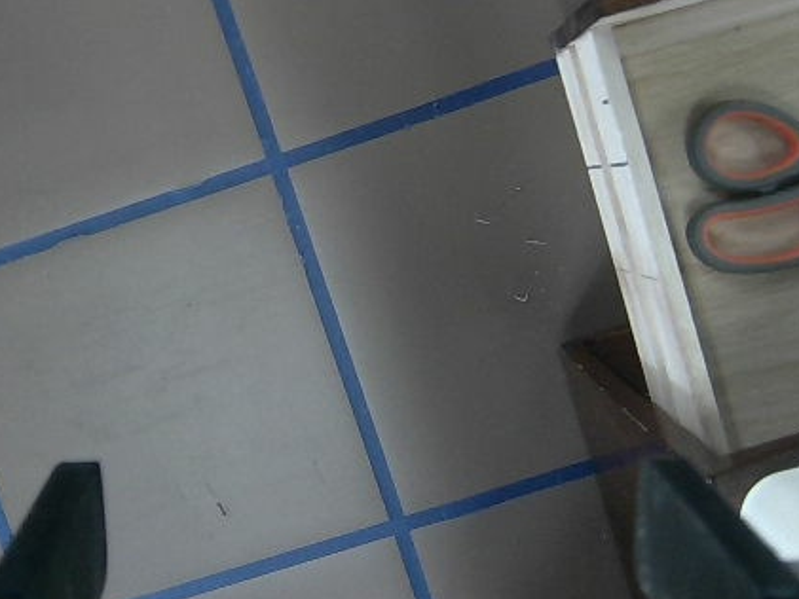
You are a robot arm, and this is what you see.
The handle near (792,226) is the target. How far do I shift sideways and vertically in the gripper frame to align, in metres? right: 0.208 metres, up: 0.033 metres
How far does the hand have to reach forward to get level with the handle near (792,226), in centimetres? approx. 23.4 centimetres
